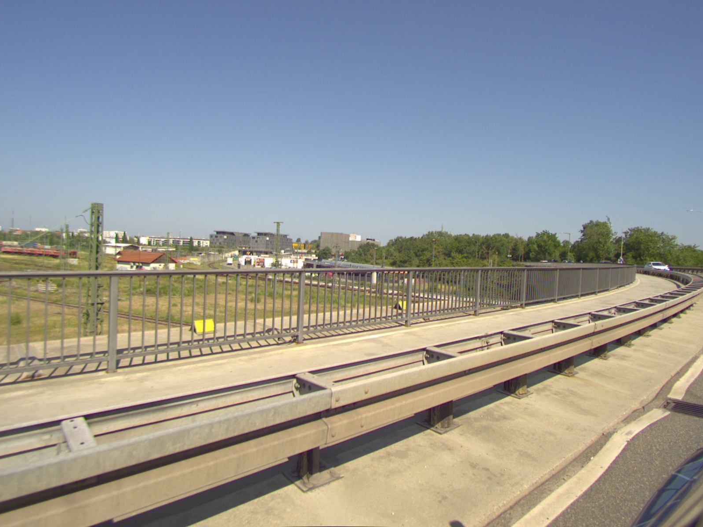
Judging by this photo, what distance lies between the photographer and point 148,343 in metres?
40.5

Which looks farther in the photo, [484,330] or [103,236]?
[103,236]

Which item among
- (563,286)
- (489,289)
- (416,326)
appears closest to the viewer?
(416,326)

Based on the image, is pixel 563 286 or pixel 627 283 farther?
pixel 627 283

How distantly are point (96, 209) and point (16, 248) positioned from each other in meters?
3.66

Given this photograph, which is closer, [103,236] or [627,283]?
[103,236]

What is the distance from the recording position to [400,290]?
24.3 ft

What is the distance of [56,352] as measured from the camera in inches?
1405

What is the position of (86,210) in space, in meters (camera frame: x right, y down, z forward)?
(-11.79, -2.26, 19.03)

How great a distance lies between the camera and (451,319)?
8.55 meters

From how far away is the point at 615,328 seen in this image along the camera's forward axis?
19.1ft

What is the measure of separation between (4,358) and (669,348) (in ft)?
138

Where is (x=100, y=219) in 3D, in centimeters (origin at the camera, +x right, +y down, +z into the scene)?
(-1142, -193, 1945)

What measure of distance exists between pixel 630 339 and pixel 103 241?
20.4m

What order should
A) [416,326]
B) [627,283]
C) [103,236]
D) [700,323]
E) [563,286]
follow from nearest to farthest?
[416,326], [700,323], [563,286], [103,236], [627,283]

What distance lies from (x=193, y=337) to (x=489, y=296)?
131ft

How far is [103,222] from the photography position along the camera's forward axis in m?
19.7

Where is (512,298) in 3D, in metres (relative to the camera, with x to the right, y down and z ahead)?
(3.77, 0.80, 10.39)

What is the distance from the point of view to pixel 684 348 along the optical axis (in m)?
7.37

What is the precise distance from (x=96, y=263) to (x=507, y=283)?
18114 mm

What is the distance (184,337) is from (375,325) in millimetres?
40402

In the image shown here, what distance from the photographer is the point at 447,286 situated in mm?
8379

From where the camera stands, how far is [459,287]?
28.3 feet
